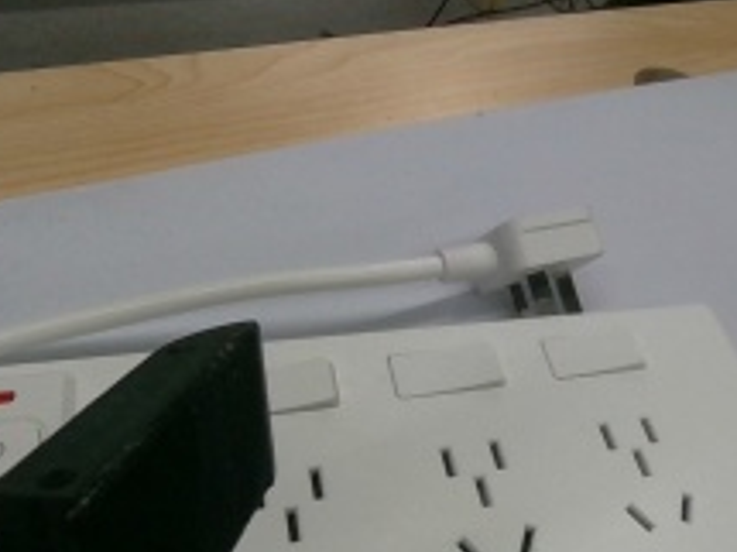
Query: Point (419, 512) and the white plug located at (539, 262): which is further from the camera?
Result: It would be the white plug located at (539, 262).
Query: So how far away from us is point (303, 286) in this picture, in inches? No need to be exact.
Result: 8 inches from the camera.
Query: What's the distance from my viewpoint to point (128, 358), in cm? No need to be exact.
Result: That's 19 centimeters.
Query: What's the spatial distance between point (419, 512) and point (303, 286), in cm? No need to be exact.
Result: That's roughly 7 centimeters.
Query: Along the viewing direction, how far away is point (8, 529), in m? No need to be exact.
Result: 0.07 meters or so.
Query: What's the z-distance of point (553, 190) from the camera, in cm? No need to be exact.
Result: It's about 29 centimeters away.
